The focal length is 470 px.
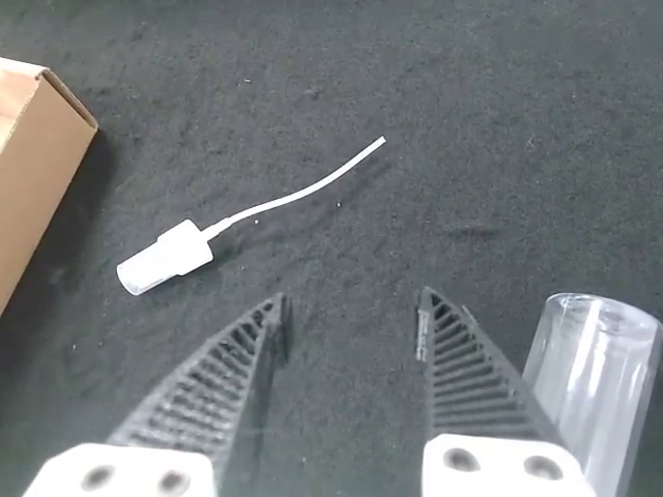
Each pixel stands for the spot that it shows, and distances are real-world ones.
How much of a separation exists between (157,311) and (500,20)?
0.875ft

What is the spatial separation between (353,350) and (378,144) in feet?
0.386

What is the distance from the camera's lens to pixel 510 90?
0.273 metres

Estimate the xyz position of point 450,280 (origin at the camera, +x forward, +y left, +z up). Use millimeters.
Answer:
(236, -63, -18)

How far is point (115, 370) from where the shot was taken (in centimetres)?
24.3

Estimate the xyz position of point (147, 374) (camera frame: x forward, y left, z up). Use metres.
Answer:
(0.240, 0.090, -0.066)

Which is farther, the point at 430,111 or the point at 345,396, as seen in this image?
the point at 430,111

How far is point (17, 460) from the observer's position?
0.233m

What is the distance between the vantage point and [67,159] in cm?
27.8

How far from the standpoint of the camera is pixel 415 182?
0.258m

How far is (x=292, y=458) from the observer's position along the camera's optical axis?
0.718 feet

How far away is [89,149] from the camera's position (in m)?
0.293

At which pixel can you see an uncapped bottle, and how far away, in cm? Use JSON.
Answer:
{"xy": [591, 362], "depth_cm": 19.5}

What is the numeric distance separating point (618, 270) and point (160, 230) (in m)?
0.241

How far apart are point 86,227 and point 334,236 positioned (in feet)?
0.473

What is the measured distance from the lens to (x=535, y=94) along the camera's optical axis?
0.887 feet

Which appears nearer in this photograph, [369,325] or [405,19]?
[369,325]
